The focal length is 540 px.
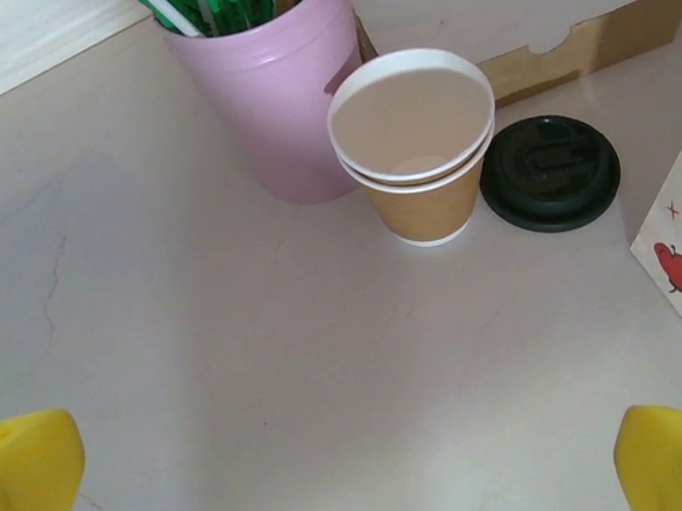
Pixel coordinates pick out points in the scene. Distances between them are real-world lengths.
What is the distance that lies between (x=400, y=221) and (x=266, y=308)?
11.2cm

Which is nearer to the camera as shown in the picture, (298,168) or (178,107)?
(298,168)

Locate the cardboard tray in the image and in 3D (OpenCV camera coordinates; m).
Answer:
[610,27], at (0.180, -0.152, 0.349)

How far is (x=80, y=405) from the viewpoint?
1.202ft

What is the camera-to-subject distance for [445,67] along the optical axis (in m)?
0.29

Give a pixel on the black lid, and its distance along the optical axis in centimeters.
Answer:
[551,172], 33.8 centimeters

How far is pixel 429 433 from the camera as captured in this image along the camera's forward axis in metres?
0.31

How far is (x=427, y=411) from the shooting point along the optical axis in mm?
312

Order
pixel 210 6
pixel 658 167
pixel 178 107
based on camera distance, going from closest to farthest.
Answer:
pixel 210 6 → pixel 658 167 → pixel 178 107

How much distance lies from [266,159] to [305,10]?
0.11 metres

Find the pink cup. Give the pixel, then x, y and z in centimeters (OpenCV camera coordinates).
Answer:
[271, 88], at (-3.8, -9.2, 29.2)

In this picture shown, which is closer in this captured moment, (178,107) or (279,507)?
(279,507)

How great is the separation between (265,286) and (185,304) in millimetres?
61

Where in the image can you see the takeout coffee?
(415, 152)

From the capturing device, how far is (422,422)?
0.31 m

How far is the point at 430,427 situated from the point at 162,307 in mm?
206

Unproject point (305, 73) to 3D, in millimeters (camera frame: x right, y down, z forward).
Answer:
(-20, -101, 292)

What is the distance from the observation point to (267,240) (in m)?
0.39

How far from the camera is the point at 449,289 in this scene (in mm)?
342

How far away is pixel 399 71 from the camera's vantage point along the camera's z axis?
301 millimetres

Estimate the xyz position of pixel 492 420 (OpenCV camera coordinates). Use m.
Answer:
(0.085, 0.093, 0.302)
